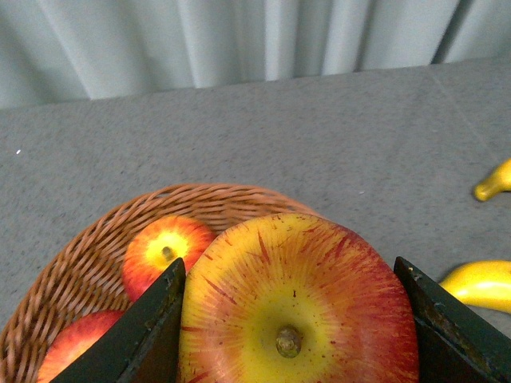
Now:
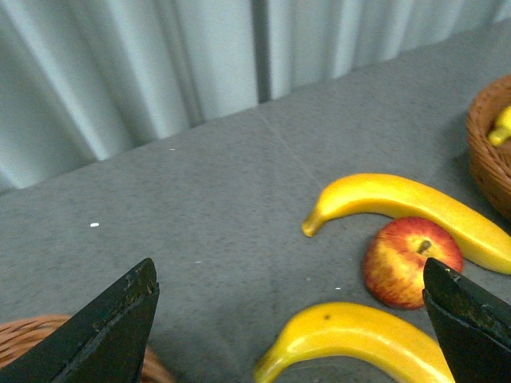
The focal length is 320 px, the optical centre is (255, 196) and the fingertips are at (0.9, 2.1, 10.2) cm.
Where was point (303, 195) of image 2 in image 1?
[475, 162]
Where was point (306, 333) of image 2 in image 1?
[485, 281]
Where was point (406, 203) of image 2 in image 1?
out of view
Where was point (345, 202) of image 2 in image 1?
out of view
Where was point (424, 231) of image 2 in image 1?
out of view
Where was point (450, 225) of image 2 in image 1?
out of view
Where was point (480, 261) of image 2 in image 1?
out of view
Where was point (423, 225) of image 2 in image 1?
out of view
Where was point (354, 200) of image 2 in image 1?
out of view
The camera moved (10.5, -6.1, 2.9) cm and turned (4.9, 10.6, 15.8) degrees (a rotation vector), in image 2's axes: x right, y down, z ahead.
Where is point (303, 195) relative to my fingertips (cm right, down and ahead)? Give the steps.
Match in image 1: (475, 162)
Lens distortion: small
Corrected for the turn = (475, 162) rotated by (-4.9, -10.6, -15.8) degrees = (384, 146)
Shift in x = 384 - 303 = 81 px
Pixels from centre = 384 - 255 = 129 px
Depth = (focal length * move right - pixels from centre * move ahead) / shift = (320 * 10.5 - 129 * 2.9) / 81 = (3360 - 374.1) / 81 = 2985.9 / 81 = 36.9 cm
Right of the camera = (x - centre x) * depth / focal length = (303 - 255) * 36.9 / 320 = 5.5 cm
Down from the camera = (y - centre y) * depth / focal length = (195 - 196) * 36.9 / 320 = -0.1 cm
From the fingertips = (right, down, depth) - fingertips = (5.5, -0.1, 36.9) - (0.9, 2.1, 10.2) = (4.6, -2.2, 26.7) cm
Is that point where the fingertips would close? no
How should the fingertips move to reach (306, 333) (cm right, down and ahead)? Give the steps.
Match in image 1: (485, 281)
Lens distortion: small
Corrected for the turn = (485, 281) rotated by (-4.9, -10.6, -15.8) degrees = (424, 247)
Shift in x = 424 - 306 = 118 px
Pixels from centre = 424 - 255 = 169 px
Depth = (focal length * move right - pixels from centre * move ahead) / shift = (320 * 10.5 - 169 * 2.9) / 118 = (3360 - 490.1) / 118 = 2869.9 / 118 = 24.3 cm
Right of the camera = (x - centre x) * depth / focal length = (306 - 255) * 24.3 / 320 = 3.9 cm
Down from the camera = (y - centre y) * depth / focal length = (333 - 196) * 24.3 / 320 = 10.4 cm
From the fingertips = (right, down, depth) - fingertips = (3.9, 10.4, 24.3) - (0.9, 2.1, 10.2) = (3.0, 8.3, 14.1) cm
Is that point where the fingertips would close? no
